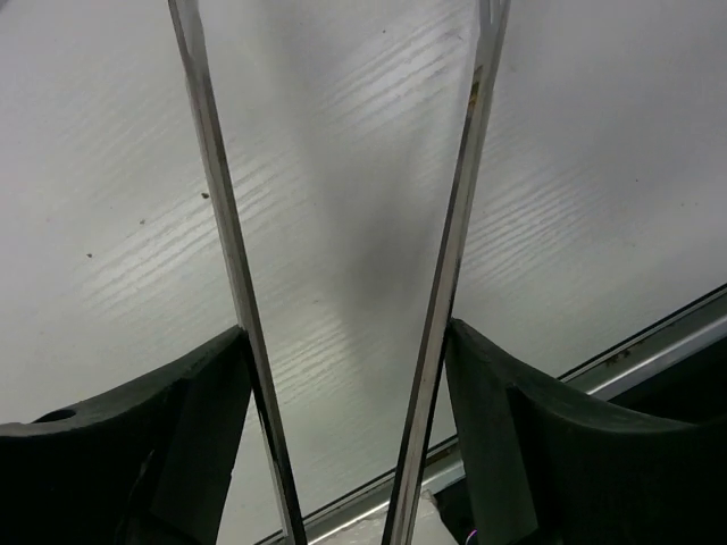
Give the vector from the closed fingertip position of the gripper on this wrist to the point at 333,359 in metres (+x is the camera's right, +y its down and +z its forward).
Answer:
(-0.010, 0.021, 0.068)

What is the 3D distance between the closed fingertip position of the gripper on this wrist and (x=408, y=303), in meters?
0.066

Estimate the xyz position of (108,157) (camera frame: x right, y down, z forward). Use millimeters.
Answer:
(-115, -53, 200)

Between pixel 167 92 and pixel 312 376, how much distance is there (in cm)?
14.4

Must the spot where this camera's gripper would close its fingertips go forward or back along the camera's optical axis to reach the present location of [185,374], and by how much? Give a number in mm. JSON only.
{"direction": "back", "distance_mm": 36}

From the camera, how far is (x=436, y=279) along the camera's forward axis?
0.677ft

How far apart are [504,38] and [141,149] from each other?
0.163 meters

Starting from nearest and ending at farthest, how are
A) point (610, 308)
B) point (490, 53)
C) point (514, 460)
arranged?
1. point (514, 460)
2. point (490, 53)
3. point (610, 308)

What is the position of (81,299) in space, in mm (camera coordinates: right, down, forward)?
(-138, 11, 215)

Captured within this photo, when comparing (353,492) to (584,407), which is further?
(353,492)

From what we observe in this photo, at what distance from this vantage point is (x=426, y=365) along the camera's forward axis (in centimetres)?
21.5

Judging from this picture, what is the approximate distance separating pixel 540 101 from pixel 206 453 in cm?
18.1

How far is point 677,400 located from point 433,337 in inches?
4.75

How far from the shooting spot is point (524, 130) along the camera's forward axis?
19.0 centimetres

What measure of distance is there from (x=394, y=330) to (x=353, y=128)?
9.3cm

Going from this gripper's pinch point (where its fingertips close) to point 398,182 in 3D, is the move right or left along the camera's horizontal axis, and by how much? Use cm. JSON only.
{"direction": "right", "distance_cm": 1.9}

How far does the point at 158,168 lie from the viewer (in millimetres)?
200

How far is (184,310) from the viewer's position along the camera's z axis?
0.214 meters

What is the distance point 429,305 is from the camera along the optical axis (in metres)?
0.209

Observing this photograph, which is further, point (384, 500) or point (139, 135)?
point (384, 500)

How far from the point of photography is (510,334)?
8.30 inches

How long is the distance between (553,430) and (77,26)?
23.2cm

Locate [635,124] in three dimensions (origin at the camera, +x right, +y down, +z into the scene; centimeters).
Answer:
(11.4, -6.4, 18.8)

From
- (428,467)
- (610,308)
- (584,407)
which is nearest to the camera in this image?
(584,407)

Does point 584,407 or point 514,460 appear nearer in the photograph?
point 584,407

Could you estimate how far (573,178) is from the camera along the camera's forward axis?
19.4 cm

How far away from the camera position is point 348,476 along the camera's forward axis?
231 millimetres
